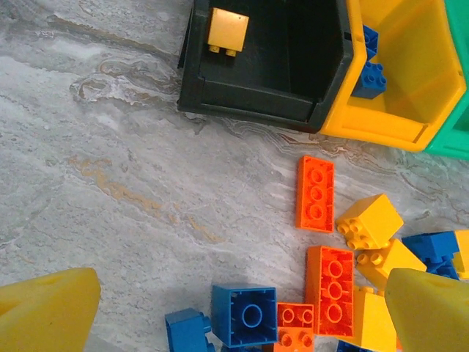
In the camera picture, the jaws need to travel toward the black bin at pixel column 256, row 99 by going up.
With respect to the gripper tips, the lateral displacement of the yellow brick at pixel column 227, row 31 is 1.3 centimetres left.
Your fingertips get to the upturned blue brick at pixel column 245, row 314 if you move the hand 0.3 centimetres right, 8.6 centimetres down and 5.8 centimetres forward.
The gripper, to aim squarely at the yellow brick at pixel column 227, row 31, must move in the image up.
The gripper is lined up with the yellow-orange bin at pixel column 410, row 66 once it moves 17.5 centimetres right and 4.7 centimetres up.
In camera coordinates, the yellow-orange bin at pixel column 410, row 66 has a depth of 29.5 centimetres.
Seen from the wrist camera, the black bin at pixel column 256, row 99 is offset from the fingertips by 1.1 centimetres right.
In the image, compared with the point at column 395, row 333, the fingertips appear higher.
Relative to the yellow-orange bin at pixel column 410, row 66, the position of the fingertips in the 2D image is lower.
